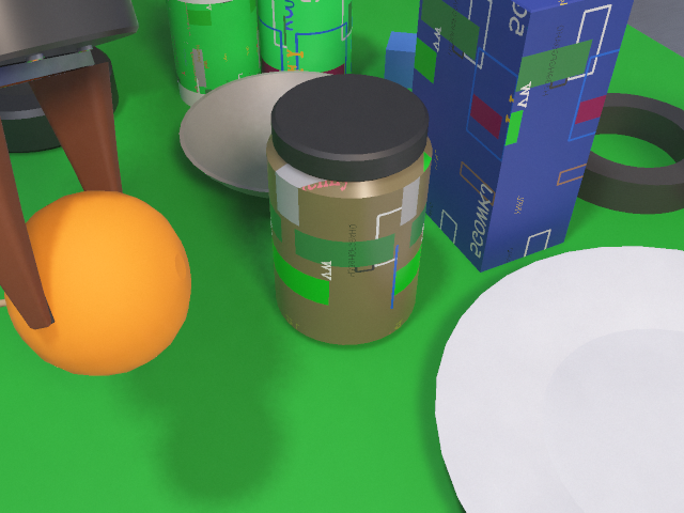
The spot at pixel 620,414 lies at roughly 37.3 cm from the camera.
The camera is separated from the spot at pixel 51,319 by 21.3 cm.
The camera sees the jar at 347,205 at a depth of 33.5 cm.
From where the picture was taken, the spot at pixel 326,371 is about 39.5 cm away.
Measured from the camera, the spot at pixel 675,239 is 47.7 cm away.
The z-distance from the camera to the spot at pixel 154,11 is 71.4 cm.
The distance of the spot at pixel 154,11 from the jar at 347,205 is about 47.3 cm.
